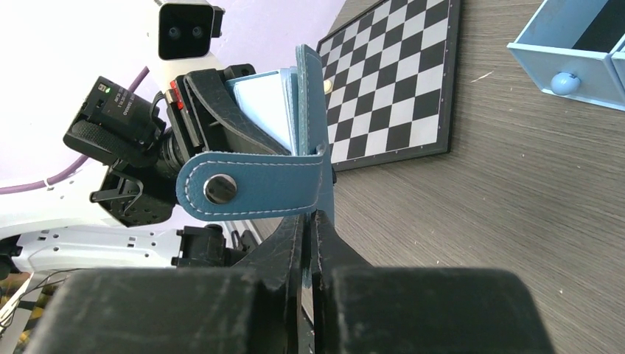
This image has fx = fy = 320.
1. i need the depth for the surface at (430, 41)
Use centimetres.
41.5 cm
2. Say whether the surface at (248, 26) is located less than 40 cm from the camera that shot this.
no
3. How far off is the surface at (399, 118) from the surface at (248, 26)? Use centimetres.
45.5 cm
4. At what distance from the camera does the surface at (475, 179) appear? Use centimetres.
32.5 cm
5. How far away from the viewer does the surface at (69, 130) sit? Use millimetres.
255 mm
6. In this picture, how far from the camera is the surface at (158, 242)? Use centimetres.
46.4 cm
